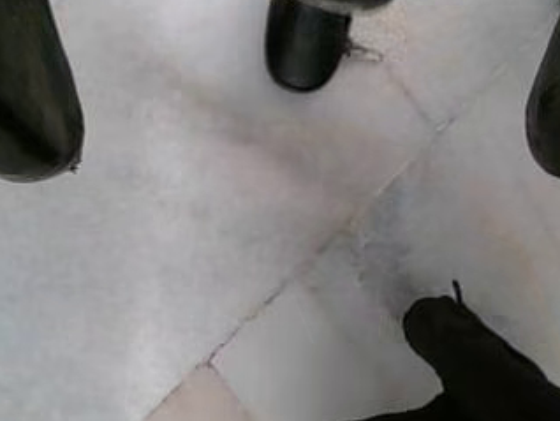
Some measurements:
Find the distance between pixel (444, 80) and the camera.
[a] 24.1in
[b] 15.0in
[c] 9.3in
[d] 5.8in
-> a
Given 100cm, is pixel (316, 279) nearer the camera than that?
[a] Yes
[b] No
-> a
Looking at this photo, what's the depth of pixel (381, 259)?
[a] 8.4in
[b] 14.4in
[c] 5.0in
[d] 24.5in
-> d
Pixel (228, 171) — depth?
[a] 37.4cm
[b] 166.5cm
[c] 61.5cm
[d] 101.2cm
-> c
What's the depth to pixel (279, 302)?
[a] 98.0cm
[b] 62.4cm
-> b
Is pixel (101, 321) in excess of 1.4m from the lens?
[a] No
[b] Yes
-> a
